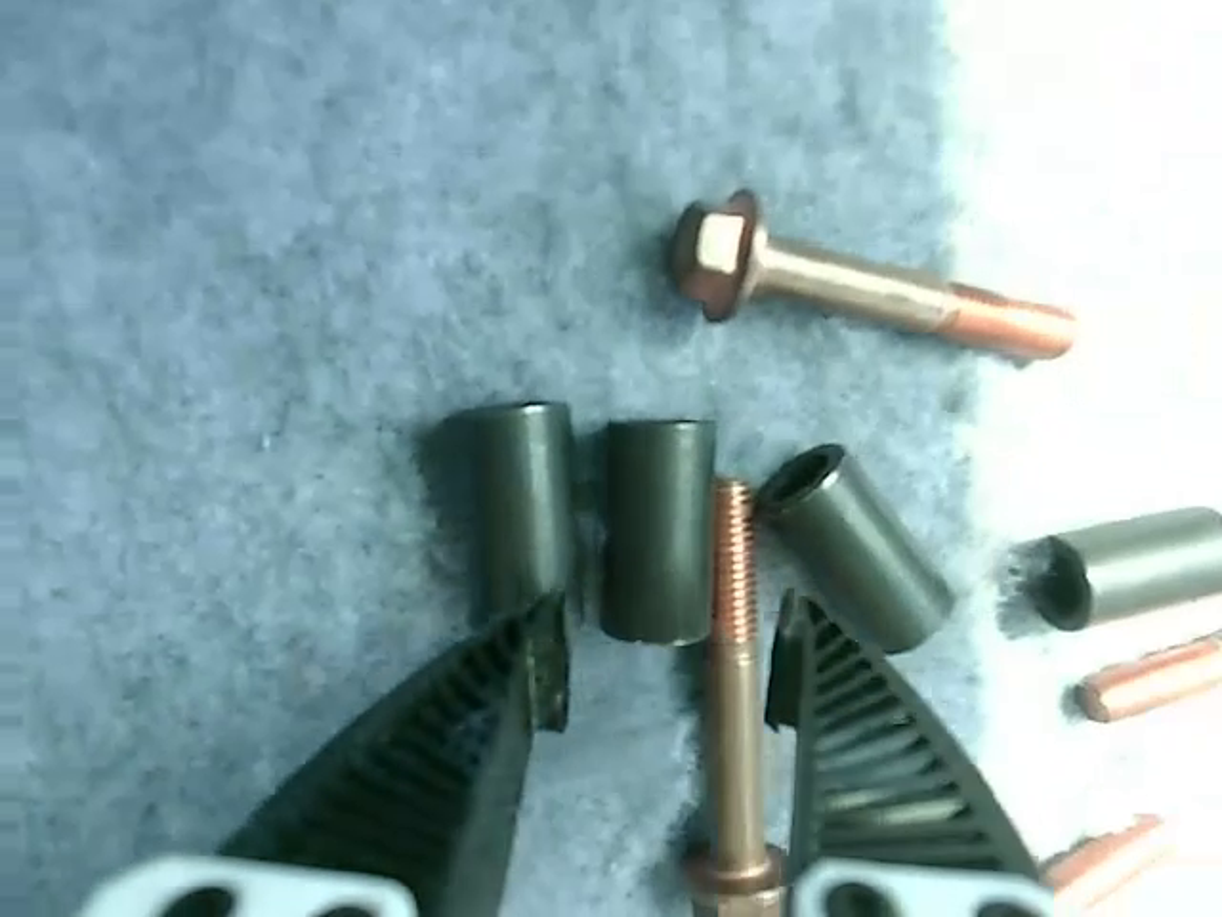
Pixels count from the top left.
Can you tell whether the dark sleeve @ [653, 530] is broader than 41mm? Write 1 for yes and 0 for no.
0
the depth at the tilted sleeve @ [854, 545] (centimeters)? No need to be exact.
14cm.
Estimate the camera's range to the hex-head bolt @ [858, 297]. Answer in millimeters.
137mm.
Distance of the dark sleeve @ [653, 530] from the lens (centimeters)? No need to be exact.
13cm.
